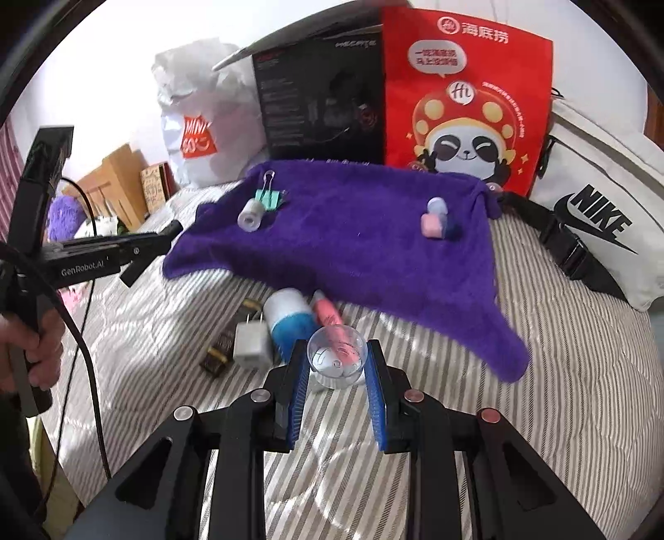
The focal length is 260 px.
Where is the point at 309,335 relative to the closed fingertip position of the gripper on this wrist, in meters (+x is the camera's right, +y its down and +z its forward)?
(-0.020, 0.000, 0.044)

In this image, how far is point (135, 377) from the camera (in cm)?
18.2

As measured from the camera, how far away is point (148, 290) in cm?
26.4

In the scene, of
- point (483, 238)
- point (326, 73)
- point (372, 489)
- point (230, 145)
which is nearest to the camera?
point (372, 489)

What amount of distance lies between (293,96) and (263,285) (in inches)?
11.91

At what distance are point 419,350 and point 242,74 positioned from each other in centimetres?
51.8

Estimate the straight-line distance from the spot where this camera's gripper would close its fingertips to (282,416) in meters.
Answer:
0.062

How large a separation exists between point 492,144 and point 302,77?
29.0 cm

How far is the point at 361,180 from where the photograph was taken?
1.116 ft

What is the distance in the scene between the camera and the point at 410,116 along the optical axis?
282 mm

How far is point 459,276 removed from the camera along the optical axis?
8.88 inches

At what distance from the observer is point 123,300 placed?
0.844 feet

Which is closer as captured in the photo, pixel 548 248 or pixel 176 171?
pixel 548 248

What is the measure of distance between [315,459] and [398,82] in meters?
0.407

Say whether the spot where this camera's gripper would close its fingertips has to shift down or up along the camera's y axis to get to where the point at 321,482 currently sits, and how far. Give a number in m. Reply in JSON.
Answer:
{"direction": "down", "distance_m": 0.093}

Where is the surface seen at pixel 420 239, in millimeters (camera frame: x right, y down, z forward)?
(90, -47, 266)

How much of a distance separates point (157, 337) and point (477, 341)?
11.80 inches

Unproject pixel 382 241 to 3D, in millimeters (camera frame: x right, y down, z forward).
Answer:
(48, -43, 268)

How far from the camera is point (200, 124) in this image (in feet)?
1.027

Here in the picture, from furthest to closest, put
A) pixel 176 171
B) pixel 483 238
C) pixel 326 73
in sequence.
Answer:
pixel 176 171
pixel 326 73
pixel 483 238

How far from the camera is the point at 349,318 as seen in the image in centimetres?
21.5

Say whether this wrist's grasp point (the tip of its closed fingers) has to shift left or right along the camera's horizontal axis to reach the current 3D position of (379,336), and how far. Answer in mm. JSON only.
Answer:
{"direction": "right", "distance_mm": 33}

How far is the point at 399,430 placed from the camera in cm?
6.6

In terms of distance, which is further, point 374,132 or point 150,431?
point 374,132

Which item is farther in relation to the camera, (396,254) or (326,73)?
(326,73)

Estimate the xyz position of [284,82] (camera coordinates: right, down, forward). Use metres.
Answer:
(-0.083, -0.311, 0.302)

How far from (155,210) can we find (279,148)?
642 mm
